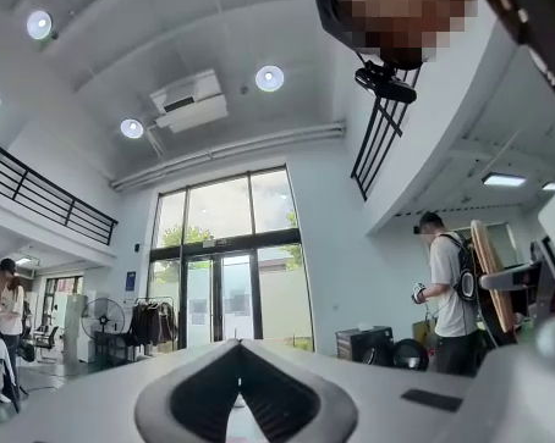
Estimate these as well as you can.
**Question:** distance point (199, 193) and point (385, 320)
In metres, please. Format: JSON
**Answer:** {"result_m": 4.69}

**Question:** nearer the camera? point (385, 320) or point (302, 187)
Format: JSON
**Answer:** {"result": "point (385, 320)"}

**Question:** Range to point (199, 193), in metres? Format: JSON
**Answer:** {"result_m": 4.34}

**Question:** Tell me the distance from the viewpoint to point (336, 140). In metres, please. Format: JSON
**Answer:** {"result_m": 4.22}

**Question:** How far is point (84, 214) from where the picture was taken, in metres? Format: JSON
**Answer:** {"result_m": 2.93}

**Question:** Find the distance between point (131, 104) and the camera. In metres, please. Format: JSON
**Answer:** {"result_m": 3.30}

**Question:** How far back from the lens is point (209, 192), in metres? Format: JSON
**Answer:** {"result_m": 4.32}

